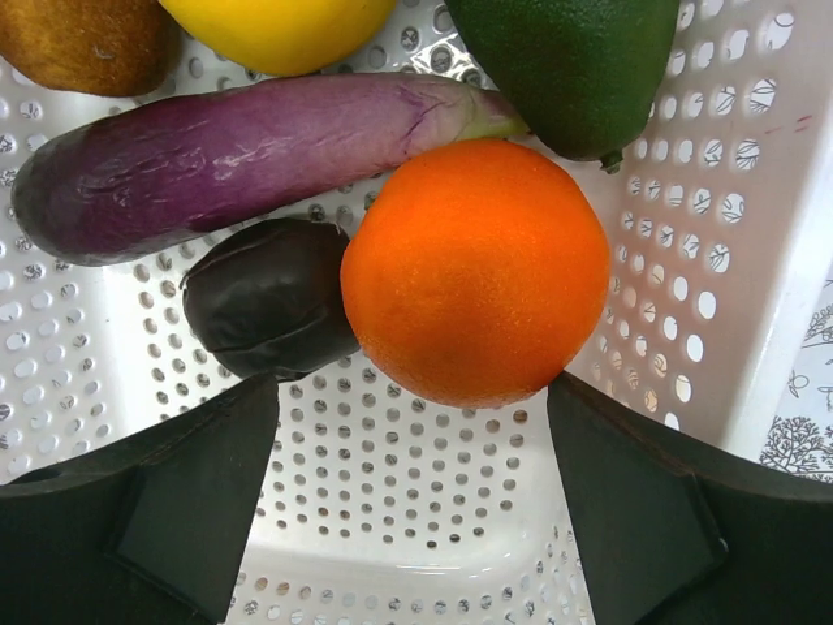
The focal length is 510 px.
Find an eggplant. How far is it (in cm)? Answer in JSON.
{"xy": [234, 156], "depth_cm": 14.5}
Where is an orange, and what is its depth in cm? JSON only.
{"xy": [474, 274], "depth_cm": 11.6}
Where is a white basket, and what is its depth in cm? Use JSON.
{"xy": [742, 195], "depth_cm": 11.0}
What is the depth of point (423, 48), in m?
0.165
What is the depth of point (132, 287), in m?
0.211
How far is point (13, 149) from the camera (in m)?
0.170
